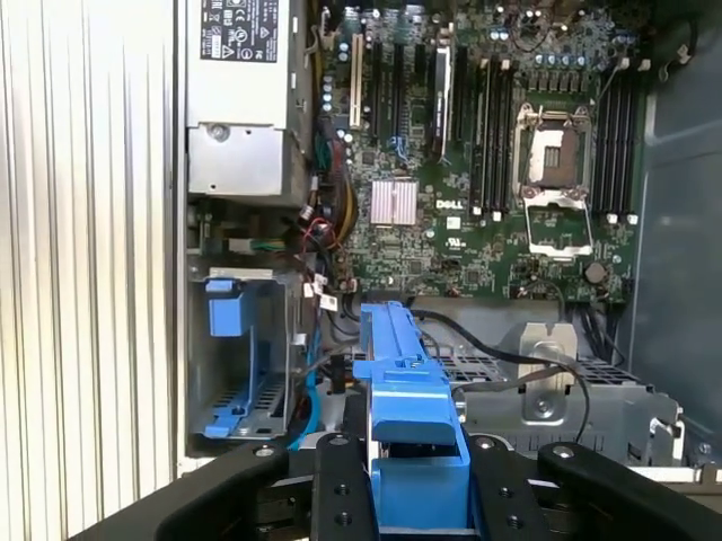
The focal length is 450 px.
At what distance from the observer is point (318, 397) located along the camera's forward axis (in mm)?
383

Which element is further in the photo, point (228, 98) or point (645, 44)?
point (645, 44)

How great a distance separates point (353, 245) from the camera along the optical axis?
1.493 feet

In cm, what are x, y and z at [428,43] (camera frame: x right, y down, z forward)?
(6.7, -23.1, 43.8)

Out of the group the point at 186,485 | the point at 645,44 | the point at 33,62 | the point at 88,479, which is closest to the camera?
the point at 186,485

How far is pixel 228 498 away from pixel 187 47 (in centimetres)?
29.5

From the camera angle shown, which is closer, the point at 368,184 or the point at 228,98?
the point at 228,98

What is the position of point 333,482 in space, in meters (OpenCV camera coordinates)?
(-0.006, 0.043, 0.092)

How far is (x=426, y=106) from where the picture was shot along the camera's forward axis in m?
0.44

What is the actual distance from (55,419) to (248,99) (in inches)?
10.22

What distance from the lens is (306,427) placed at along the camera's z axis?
32.6 centimetres

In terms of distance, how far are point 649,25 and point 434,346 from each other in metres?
0.38

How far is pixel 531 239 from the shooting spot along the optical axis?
454 millimetres

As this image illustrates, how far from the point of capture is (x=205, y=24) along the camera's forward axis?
11.50 inches

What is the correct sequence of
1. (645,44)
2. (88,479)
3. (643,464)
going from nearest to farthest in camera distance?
1. (88,479)
2. (643,464)
3. (645,44)

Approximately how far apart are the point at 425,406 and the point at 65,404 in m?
0.30

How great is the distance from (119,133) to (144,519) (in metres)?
0.28

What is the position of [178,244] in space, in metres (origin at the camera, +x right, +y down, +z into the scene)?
(-0.124, -0.022, 0.304)

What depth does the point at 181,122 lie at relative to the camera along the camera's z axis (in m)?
0.29

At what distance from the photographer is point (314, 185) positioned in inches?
17.47

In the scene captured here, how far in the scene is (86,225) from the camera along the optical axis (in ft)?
0.98

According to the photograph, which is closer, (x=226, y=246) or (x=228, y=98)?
(x=228, y=98)

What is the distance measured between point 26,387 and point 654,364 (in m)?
0.53
